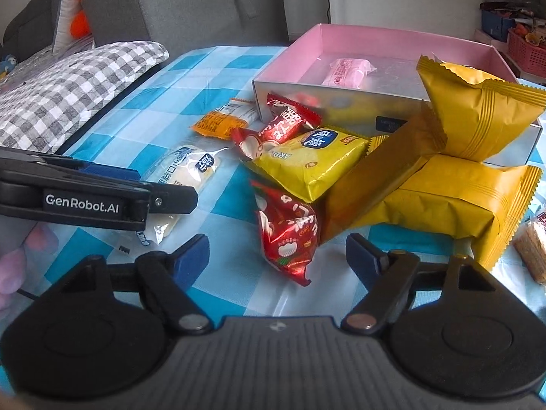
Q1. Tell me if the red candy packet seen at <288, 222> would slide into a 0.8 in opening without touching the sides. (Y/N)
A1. N

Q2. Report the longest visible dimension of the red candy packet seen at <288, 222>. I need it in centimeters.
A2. 5.2 cm

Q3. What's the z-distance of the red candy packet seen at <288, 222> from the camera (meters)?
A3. 0.149 m

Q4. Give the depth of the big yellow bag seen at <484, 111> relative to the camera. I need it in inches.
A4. 4.2 in

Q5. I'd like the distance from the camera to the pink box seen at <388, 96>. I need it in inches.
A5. 7.7 in

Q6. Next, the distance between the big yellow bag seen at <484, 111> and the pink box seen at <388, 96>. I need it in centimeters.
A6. 9.5 cm

